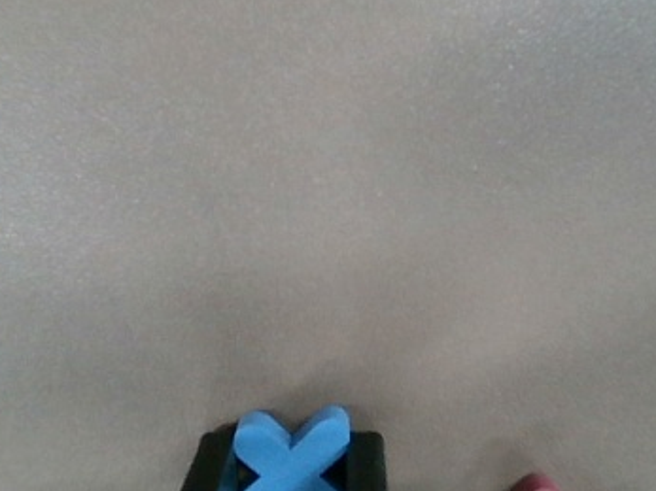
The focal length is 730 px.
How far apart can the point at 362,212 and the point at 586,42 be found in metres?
0.06

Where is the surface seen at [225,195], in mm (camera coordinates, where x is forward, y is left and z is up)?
(156, 22, 11)

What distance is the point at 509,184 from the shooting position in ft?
0.50

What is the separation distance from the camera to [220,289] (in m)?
0.16

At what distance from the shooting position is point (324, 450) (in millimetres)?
150

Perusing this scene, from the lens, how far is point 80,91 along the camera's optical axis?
0.507ft

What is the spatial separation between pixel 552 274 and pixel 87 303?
0.329 feet

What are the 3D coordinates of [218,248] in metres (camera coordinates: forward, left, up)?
(0.157, 0.023, 0.000)

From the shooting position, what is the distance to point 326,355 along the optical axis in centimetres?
15.9

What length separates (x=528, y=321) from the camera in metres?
0.16

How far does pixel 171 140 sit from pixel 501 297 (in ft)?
0.26

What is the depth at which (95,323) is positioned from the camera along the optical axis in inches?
6.33

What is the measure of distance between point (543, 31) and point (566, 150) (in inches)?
0.99

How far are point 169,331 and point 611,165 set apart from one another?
101 mm

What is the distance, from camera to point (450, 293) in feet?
0.51

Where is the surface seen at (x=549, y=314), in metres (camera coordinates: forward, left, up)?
(0.156, -0.047, -0.015)

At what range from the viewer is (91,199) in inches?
6.19

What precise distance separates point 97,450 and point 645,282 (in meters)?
0.12
